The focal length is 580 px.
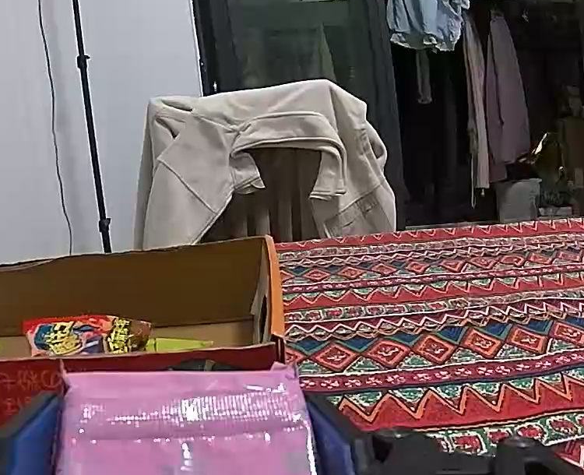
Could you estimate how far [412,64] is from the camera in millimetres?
3091

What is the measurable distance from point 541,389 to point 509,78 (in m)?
3.279

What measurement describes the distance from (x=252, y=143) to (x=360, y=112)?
24.5 cm

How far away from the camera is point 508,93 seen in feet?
10.546

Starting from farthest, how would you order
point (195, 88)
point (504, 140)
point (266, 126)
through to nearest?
1. point (504, 140)
2. point (195, 88)
3. point (266, 126)

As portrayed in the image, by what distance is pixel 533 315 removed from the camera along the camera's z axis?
0.435m

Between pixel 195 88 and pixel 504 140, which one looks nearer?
pixel 195 88

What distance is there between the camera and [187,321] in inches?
18.54

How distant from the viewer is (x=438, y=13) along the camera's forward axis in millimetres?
2459

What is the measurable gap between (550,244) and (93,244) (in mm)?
1599

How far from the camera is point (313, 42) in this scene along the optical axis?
6.857ft

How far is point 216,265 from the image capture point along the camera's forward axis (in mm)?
464

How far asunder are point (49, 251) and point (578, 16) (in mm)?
3627

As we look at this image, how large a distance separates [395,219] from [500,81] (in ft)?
7.557

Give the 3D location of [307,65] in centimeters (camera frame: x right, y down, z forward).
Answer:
(7.1, -64.1, 211.5)

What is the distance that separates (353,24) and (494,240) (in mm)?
1588

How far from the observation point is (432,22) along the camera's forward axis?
8.094 feet

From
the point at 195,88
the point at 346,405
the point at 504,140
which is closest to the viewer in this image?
the point at 346,405

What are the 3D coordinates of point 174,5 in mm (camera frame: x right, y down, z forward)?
(-383, -819, 1888)

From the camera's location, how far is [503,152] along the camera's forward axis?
328.4 cm

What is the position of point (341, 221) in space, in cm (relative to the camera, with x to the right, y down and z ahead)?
(10.7, -3.4, 125.1)

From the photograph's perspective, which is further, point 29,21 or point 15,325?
point 29,21
